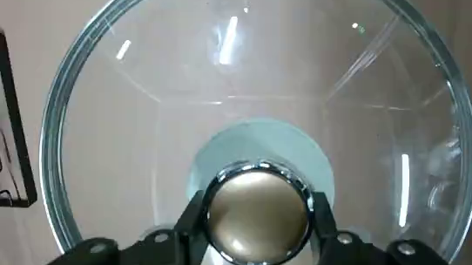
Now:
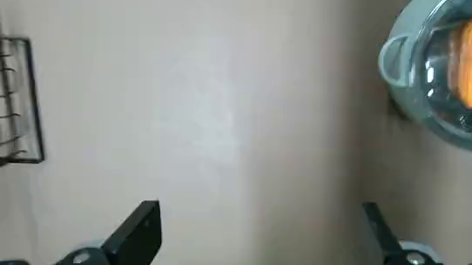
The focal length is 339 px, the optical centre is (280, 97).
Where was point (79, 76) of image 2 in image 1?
hidden
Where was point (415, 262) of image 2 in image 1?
on the gripper
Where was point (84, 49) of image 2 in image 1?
hidden
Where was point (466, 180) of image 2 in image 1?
out of view
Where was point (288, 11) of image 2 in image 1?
hidden
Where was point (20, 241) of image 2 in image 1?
out of view
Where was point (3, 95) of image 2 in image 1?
out of view
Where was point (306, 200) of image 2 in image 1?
hidden
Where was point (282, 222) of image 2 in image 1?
out of view
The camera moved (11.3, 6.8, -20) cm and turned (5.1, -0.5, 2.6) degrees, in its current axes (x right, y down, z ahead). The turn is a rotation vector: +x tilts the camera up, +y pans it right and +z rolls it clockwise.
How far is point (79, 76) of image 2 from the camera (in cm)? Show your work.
Match in image 1: hidden, so can't triangulate
Depth by eye ≈ 60.1 cm
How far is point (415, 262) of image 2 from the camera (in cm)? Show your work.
Match in image 1: it moves with the camera, so can't triangulate
Depth by eye ≈ 9.3 cm
